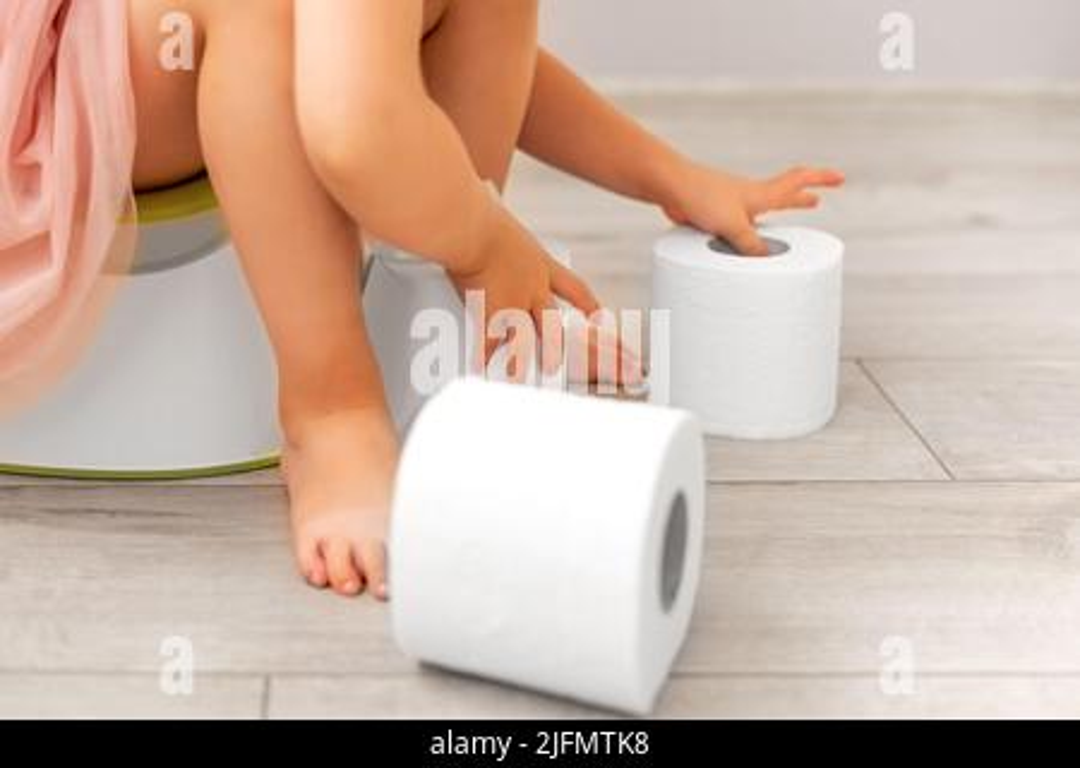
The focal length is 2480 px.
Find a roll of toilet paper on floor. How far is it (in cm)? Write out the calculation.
Position in the image: (548, 541)
Opposite edges: (411, 435), (680, 644)
Apparent span = √((680 − 411)² + (644 − 435)²) = 341 px
Physical span ≈ 11.5 cm
Distance = focal length × physical span ÷ apparent span = 2480 × 11.5 ÷ 341 = 83.6 cm
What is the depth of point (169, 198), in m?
1.01
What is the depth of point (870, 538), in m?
0.97
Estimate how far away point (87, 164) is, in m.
0.96
